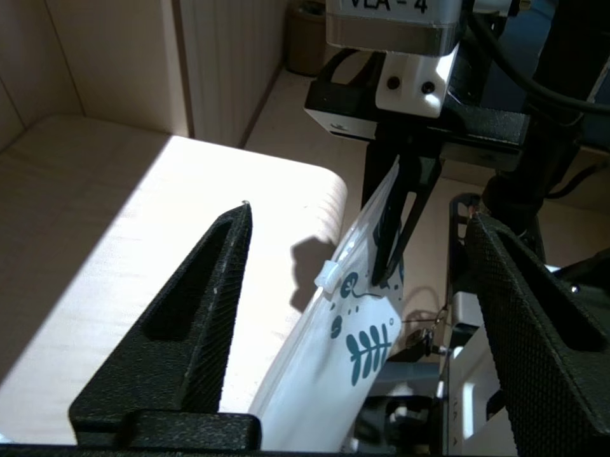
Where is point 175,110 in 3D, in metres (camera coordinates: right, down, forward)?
(-0.142, -0.131, 0.467)

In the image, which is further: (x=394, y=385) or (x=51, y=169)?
(x=394, y=385)

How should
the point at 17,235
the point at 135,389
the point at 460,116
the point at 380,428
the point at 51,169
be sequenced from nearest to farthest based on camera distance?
the point at 135,389 → the point at 460,116 → the point at 17,235 → the point at 51,169 → the point at 380,428

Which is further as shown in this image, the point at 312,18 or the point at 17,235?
the point at 312,18

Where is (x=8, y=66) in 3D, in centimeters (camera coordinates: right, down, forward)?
(-29.5, -16.2, 42.9)

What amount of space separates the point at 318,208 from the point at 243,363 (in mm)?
183

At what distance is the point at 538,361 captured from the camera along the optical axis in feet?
0.264

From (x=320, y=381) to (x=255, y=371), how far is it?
0.151 meters

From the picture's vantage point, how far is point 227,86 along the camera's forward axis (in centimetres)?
126.7

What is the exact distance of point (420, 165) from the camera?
0.205 m

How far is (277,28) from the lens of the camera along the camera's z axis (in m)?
1.794

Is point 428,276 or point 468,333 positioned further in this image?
point 428,276

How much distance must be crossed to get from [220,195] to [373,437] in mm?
609

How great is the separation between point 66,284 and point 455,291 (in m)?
0.482

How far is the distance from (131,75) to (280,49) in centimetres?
161.9

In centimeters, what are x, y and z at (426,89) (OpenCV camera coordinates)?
(5.4, -6.2, 18.4)

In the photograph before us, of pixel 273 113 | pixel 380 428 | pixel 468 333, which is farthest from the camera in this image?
pixel 273 113

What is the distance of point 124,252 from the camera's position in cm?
38.0

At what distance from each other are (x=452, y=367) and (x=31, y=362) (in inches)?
17.69

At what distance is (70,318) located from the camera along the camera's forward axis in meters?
0.334

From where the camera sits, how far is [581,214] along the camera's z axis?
1616mm

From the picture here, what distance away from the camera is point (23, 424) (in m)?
0.282

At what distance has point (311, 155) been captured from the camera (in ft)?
5.417
